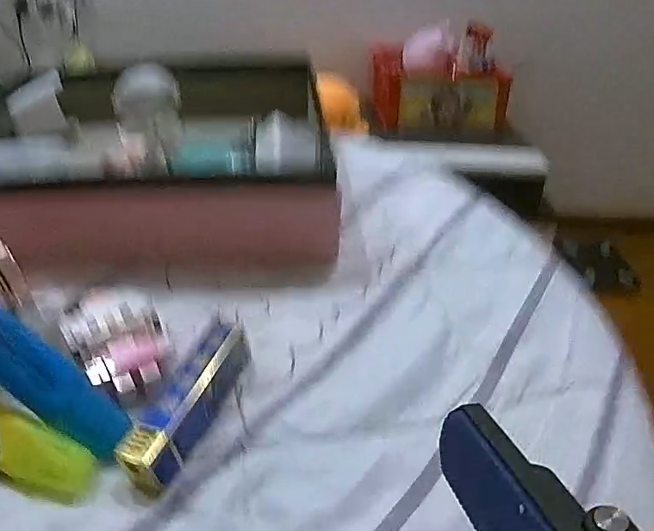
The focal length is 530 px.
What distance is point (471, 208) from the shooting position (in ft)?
1.130

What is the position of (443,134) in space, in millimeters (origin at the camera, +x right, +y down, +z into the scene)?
(290, -312, 1246)

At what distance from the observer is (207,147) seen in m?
0.334

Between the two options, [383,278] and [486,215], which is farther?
[486,215]

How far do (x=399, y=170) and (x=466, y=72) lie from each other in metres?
0.927

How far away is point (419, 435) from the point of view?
20.0 cm

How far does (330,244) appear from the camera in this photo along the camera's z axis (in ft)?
0.924

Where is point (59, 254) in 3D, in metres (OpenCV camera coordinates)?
(-0.148, -0.006, 0.271)

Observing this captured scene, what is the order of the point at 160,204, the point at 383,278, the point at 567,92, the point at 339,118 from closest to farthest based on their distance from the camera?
the point at 160,204 < the point at 383,278 < the point at 339,118 < the point at 567,92

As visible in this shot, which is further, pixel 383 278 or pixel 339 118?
pixel 339 118

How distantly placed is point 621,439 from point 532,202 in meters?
1.087

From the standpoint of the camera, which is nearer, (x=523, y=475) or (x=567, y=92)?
(x=523, y=475)

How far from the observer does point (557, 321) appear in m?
0.258

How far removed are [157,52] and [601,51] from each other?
4.244ft

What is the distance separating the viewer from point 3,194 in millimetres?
246

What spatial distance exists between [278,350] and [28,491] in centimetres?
12.3

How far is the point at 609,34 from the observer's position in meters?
1.329

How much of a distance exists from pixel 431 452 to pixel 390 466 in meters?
0.017

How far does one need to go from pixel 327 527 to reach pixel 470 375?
0.313ft

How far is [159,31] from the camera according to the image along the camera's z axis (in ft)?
4.052

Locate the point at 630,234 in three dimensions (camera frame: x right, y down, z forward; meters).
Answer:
(1.125, -0.106, 1.717)

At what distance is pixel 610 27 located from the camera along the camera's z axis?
1.315 m

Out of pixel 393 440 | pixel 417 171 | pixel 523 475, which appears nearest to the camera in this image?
pixel 523 475
